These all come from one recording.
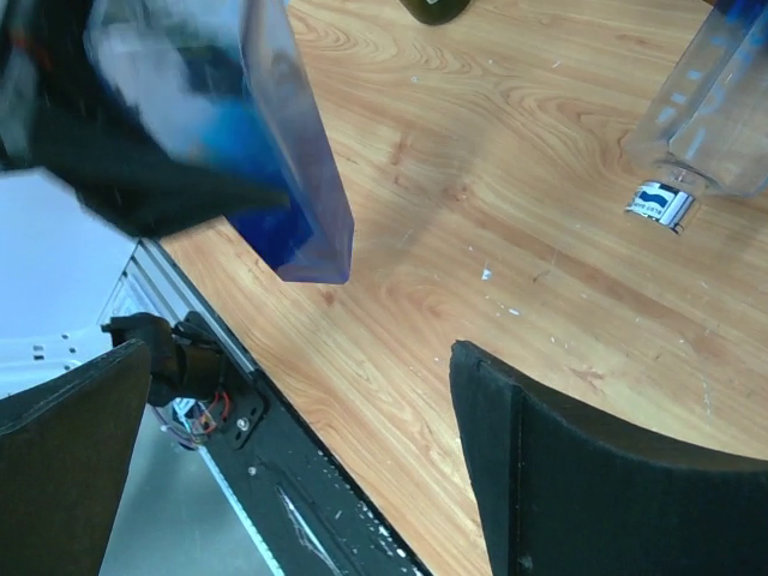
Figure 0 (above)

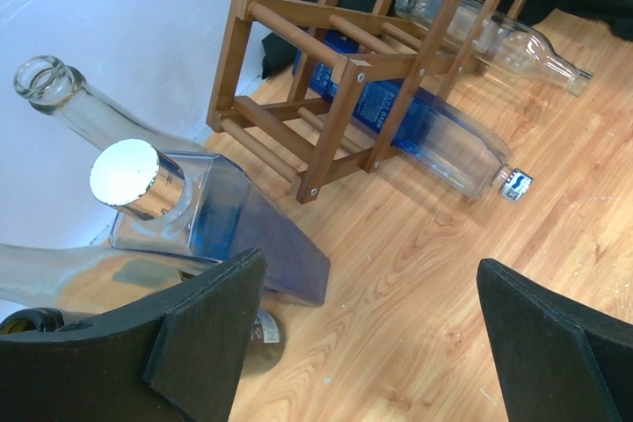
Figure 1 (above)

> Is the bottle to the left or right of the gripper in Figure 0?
Right.
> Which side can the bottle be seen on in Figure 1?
Left.
